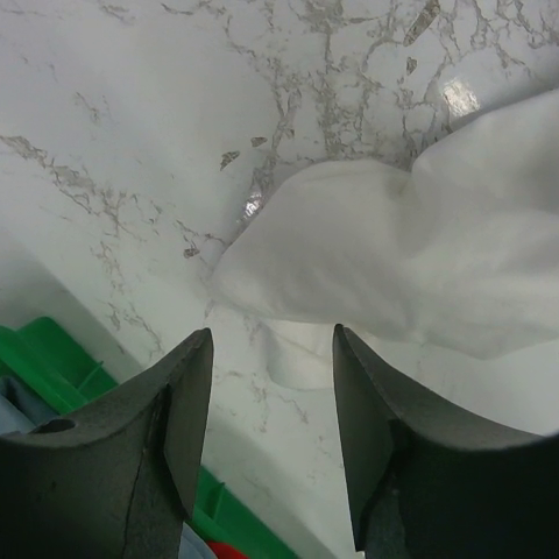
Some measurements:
In this photo, the way the green crate at (40, 354) must go, left or right, to reach the cloth at (495, 250) is right.
Toward the cloth at (495, 250), the green crate at (40, 354) must move in the image in this vertical direction: up.
the green crate at (40, 354) is the destination; in depth from the camera, the cloth at (495, 250) goes farther
